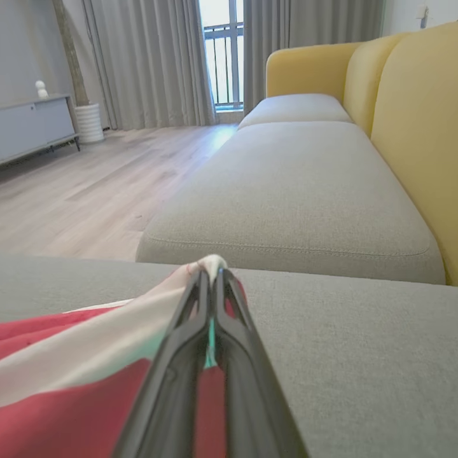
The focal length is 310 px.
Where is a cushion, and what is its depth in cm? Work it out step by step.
Location: (316, 110)
Opposite edges: (250, 112), (342, 106)
Apparent span = √((342 - 250)² + (112 - 106)²) = 92 px
Physical span ≈ 50.4 cm
Depth = focal length × physical span / apparent span = 310 × 50.4 / 92 = 169.8 cm
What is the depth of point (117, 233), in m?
1.422
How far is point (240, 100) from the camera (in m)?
3.545
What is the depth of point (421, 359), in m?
0.270
